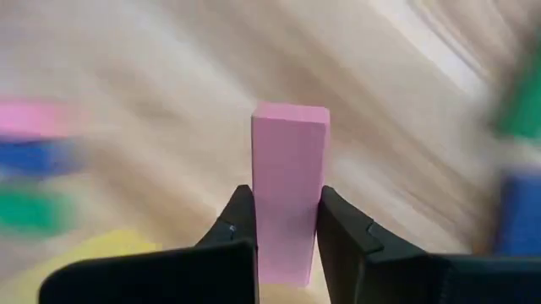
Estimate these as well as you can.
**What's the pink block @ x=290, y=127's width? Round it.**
Around 2 cm

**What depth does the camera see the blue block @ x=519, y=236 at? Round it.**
Around 18 cm

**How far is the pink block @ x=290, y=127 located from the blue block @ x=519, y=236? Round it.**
Around 20 cm

